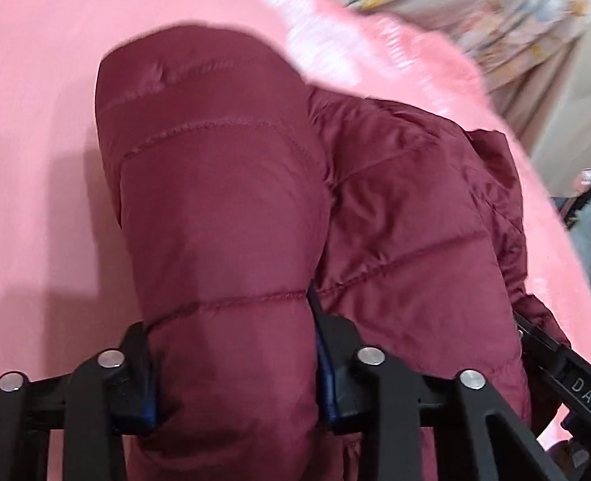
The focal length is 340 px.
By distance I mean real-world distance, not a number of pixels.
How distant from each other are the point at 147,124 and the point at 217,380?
8.3 cm

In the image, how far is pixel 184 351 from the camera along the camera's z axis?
7.9 cm

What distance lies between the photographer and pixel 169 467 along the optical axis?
0.235 ft

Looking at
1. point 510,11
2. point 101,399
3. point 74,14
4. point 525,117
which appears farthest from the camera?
point 525,117

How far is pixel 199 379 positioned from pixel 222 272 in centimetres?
2.8

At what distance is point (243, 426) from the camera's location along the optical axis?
0.237ft

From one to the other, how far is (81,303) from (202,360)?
137mm

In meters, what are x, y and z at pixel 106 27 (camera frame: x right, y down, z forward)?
(-0.204, -0.235, 0.288)

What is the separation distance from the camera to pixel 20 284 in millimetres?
156

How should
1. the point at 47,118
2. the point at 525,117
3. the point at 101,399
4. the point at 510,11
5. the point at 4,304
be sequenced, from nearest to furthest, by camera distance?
the point at 101,399 → the point at 4,304 → the point at 47,118 → the point at 510,11 → the point at 525,117

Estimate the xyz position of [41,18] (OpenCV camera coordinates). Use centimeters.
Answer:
(-28.3, -25.2, 25.3)

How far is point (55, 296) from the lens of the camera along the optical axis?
16.5 cm

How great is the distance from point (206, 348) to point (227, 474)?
0.033 m

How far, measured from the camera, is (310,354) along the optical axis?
0.287 ft

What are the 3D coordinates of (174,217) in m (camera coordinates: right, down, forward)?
(-0.033, -0.006, 0.091)

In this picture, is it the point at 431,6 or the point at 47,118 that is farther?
the point at 431,6

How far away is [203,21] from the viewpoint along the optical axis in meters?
0.350

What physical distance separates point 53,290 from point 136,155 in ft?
0.410

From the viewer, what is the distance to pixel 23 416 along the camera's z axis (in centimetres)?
5.0

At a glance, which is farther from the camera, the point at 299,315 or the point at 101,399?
the point at 299,315

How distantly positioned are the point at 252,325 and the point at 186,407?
0.086ft

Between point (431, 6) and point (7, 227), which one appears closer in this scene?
point (7, 227)

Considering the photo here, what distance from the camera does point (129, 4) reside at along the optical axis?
1.025 ft
